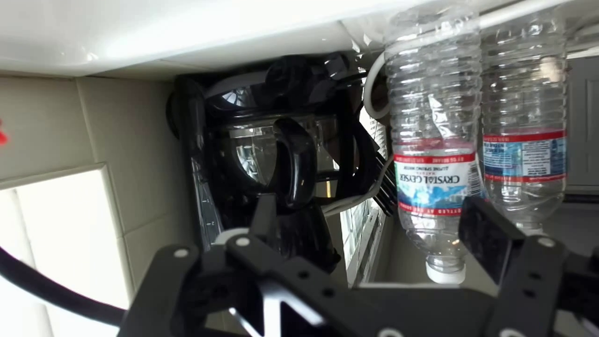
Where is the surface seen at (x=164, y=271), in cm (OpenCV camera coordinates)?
(-3.9, 2.9, 9.8)

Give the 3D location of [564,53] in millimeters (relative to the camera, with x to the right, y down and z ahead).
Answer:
(216, -96, 284)

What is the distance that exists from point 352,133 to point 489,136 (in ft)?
1.09

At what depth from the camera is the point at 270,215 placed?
0.446ft

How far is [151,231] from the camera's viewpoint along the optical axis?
0.37 m

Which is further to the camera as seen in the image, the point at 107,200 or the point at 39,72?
the point at 107,200

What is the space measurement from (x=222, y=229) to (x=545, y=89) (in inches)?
12.71

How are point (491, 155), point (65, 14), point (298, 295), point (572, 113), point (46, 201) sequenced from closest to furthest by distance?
1. point (298, 295)
2. point (65, 14)
3. point (491, 155)
4. point (46, 201)
5. point (572, 113)

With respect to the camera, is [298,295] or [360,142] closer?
[298,295]

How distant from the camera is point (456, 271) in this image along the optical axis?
0.25 meters

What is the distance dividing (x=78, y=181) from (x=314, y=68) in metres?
0.25

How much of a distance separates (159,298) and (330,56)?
0.30 meters

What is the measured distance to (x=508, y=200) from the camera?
0.985 ft

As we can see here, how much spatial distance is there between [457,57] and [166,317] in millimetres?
218

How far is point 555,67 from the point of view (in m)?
0.28

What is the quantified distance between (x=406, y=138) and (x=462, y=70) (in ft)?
0.18

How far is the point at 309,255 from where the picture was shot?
0.39 meters

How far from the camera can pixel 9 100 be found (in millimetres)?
258

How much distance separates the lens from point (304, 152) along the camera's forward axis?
0.33m

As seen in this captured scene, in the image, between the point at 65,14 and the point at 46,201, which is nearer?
the point at 65,14

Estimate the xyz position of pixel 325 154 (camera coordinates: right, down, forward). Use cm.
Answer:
(4.6, -3.2, 69.9)

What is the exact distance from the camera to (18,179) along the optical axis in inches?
10.07

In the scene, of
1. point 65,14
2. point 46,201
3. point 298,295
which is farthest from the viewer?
point 46,201
